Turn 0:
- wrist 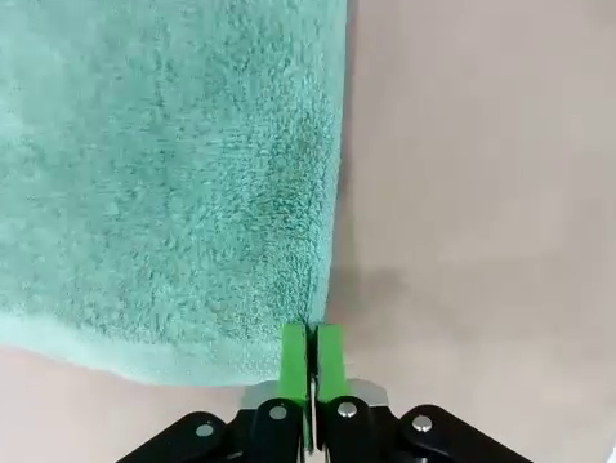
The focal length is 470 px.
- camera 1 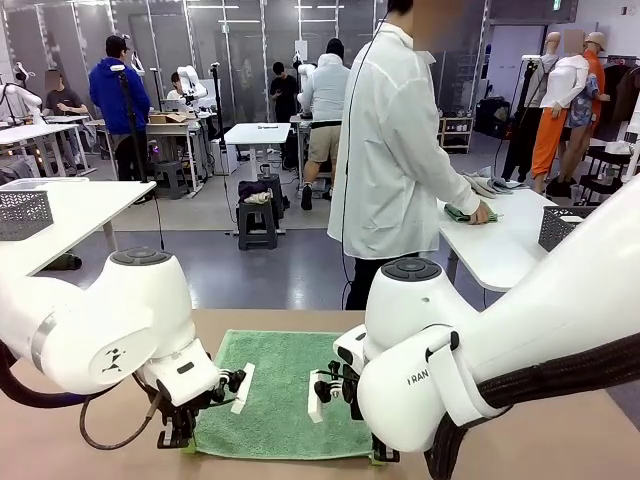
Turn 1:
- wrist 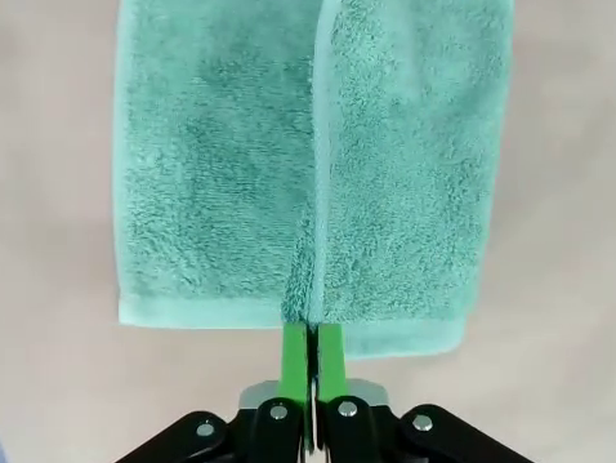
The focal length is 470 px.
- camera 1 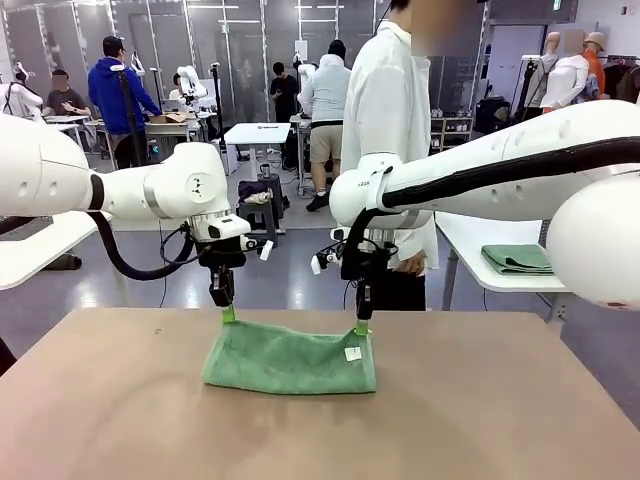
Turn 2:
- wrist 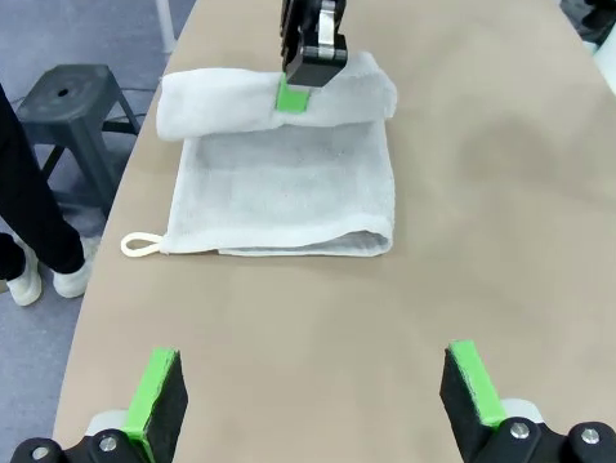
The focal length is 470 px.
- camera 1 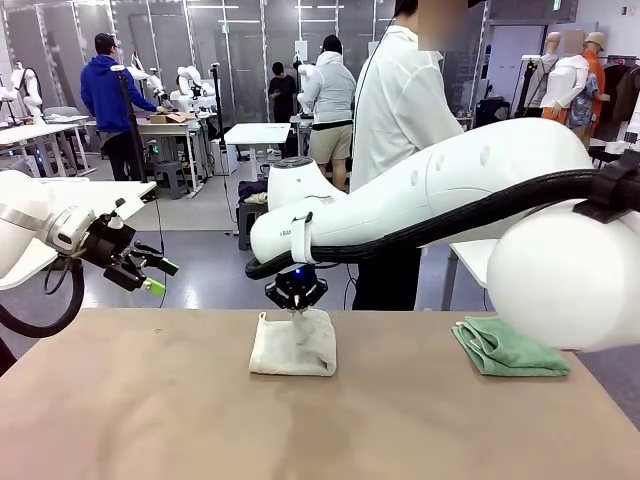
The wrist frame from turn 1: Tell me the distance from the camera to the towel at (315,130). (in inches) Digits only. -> 8.7
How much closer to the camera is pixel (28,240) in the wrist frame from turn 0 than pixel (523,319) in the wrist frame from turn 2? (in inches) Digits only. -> 7.5
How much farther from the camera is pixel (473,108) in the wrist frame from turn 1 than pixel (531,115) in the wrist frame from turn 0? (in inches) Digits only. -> 3.8
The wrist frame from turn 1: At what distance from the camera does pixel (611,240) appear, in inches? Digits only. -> 11.4
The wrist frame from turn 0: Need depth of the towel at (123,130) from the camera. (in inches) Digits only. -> 5.7
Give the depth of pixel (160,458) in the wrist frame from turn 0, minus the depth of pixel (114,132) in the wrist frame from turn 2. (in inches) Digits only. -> -60.3
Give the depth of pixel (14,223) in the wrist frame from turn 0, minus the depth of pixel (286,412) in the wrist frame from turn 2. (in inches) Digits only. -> -5.9
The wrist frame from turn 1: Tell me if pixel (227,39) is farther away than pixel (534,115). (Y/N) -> N
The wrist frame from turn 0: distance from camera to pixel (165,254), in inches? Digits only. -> 6.3
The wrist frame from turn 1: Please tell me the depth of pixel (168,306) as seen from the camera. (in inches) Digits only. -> 9.2
